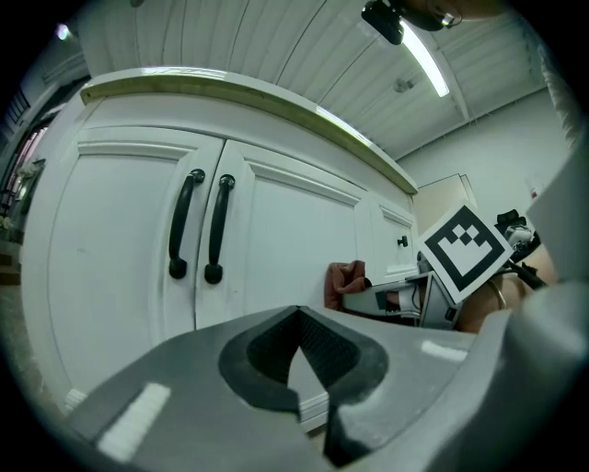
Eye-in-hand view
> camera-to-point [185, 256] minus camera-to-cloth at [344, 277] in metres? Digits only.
-0.060
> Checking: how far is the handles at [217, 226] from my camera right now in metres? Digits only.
0.119
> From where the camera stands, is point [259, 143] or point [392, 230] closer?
point [259, 143]
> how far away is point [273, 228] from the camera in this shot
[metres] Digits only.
0.175
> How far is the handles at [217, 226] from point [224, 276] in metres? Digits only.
0.053
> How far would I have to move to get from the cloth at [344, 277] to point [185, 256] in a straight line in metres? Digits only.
0.193
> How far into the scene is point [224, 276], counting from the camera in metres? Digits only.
0.134
